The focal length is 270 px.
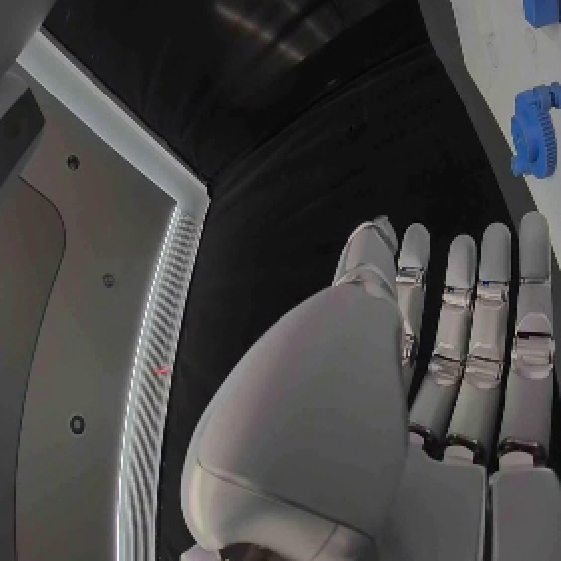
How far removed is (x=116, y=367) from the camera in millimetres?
1191

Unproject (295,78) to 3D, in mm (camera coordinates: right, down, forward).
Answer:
(39, -721, 1093)

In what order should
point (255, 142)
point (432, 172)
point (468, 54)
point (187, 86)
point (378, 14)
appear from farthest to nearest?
point (255, 142), point (187, 86), point (378, 14), point (432, 172), point (468, 54)

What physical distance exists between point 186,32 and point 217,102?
331mm

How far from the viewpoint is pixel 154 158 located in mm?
1423

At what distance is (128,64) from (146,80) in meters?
0.11

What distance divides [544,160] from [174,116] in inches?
61.51

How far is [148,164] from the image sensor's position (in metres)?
1.39

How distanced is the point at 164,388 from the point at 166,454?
0.28m

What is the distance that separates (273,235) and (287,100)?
1.795ft

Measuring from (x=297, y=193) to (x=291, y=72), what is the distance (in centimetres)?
45.9

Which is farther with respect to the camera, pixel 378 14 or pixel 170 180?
pixel 170 180

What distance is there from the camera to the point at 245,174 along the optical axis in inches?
56.74

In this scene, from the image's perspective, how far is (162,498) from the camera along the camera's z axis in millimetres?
1208

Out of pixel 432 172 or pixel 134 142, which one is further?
pixel 134 142

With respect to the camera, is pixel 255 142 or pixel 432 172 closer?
pixel 432 172

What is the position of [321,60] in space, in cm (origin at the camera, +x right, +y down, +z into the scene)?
(14.1, -75.0, 100.6)

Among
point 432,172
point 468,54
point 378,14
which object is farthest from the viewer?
point 378,14

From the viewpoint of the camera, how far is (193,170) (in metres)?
1.66

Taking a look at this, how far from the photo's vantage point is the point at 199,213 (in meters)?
1.68

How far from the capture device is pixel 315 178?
1.02 m

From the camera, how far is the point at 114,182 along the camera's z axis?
1236mm

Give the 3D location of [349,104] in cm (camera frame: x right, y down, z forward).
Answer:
(25.9, -58.0, 99.6)
